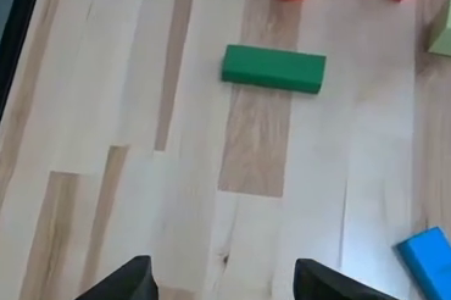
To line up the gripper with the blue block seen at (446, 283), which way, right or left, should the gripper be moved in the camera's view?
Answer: right
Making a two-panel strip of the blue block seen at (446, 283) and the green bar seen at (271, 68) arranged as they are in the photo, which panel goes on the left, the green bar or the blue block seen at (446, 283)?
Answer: the green bar
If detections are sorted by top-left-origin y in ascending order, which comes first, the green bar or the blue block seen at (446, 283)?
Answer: the green bar
